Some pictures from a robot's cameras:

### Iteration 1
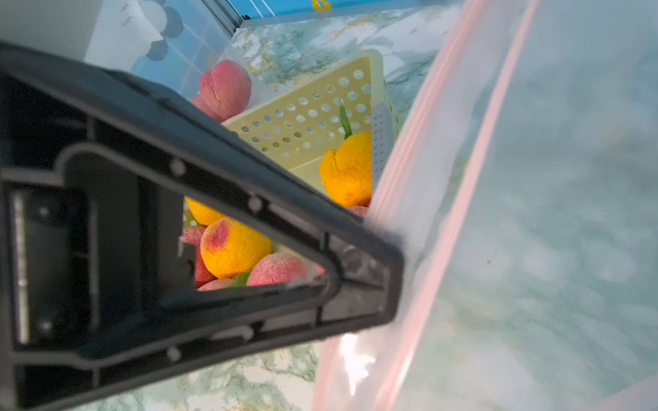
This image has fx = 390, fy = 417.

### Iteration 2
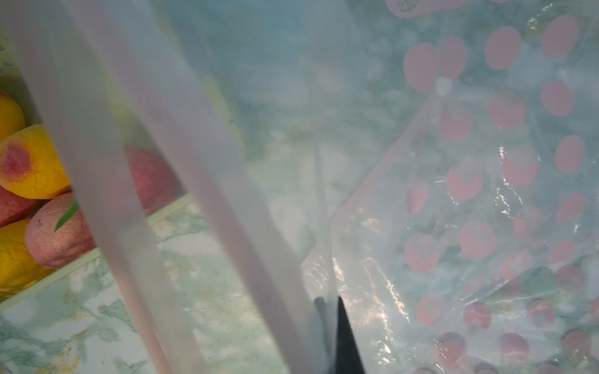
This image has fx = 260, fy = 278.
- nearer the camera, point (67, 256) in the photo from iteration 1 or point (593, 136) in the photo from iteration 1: point (67, 256) in the photo from iteration 1
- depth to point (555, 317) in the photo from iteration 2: 23.9 centimetres
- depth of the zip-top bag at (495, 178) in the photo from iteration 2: 23.6 centimetres
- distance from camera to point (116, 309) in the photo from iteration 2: 29.2 centimetres
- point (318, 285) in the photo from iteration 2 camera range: 26.5 centimetres
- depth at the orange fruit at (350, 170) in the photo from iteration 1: 31.1 centimetres
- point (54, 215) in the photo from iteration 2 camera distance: 23.2 centimetres
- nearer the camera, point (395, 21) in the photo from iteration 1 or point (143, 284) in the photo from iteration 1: point (143, 284) in the photo from iteration 1
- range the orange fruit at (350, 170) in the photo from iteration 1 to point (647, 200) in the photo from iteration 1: 19.7 centimetres
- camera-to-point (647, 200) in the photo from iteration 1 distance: 24.2 centimetres
